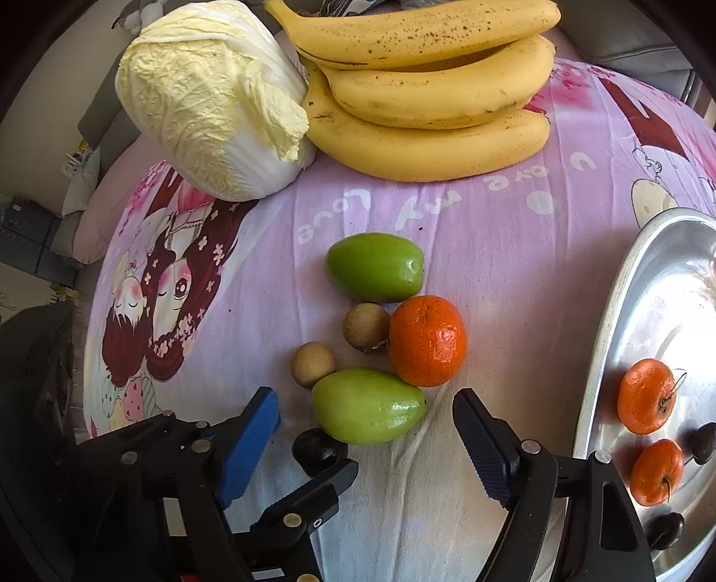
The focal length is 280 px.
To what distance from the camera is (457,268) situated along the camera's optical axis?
0.14 m

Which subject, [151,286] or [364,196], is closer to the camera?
[364,196]

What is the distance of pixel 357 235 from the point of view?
0.14m

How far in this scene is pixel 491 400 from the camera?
121 millimetres

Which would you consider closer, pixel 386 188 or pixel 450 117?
pixel 450 117

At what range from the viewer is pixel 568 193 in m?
0.12

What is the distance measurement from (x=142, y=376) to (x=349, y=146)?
297 millimetres

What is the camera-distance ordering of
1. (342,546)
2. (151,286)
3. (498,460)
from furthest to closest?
(151,286) → (342,546) → (498,460)

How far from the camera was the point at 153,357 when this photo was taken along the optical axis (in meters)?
0.22

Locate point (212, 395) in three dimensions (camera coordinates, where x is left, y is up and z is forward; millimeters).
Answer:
(114, -62, 180)

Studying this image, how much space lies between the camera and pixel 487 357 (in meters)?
0.13

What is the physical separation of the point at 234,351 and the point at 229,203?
143 millimetres

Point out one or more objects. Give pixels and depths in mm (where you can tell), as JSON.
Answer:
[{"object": "steel tray", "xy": [626, 313]}, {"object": "napa cabbage", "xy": [210, 99]}, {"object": "mandarin", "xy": [427, 340], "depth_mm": 111}, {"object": "dark plum", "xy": [319, 448], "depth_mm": 130}]

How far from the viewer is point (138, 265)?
0.27 meters

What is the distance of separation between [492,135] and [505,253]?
76 millimetres

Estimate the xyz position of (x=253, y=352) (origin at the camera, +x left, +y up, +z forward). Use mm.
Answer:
(74, -26, 175)

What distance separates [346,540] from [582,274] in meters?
0.20

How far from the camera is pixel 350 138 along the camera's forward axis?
145mm
